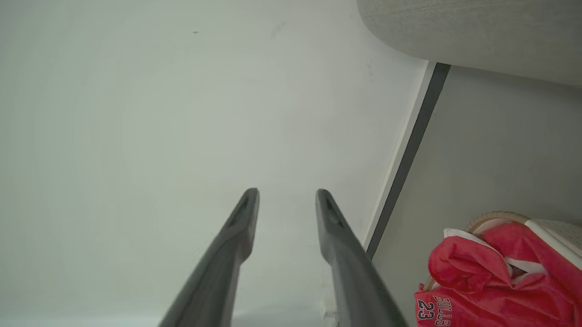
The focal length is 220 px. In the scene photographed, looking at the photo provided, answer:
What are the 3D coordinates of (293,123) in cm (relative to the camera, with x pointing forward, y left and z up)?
(56.2, -0.7, 14.4)

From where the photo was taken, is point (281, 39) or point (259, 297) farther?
point (259, 297)

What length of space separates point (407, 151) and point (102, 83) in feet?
2.543

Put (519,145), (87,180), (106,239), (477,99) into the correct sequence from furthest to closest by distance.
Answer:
(106,239) → (87,180) → (477,99) → (519,145)

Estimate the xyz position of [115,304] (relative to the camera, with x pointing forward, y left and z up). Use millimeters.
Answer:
(831, 682, -488)

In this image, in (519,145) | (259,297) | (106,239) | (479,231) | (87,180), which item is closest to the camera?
(479,231)

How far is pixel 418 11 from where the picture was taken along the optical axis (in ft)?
0.709

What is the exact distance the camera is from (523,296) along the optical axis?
0.290 meters

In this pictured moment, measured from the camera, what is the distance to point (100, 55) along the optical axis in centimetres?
42.9

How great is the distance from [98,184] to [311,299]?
2.980ft

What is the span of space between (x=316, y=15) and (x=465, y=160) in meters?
0.462

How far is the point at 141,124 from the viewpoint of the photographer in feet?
1.680

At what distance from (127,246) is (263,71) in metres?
0.671

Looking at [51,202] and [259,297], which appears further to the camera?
[259,297]

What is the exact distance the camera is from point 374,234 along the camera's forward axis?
0.811 meters

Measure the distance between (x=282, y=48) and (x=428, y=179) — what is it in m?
0.510

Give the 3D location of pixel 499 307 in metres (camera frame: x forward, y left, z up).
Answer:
(0.318, -0.321, -0.196)

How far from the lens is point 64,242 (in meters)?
0.644

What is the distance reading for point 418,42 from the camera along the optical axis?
262 millimetres

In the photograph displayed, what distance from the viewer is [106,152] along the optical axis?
532 millimetres

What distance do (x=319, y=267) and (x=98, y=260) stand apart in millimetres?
770

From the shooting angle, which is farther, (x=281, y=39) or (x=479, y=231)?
(x=281, y=39)

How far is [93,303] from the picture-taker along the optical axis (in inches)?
31.95
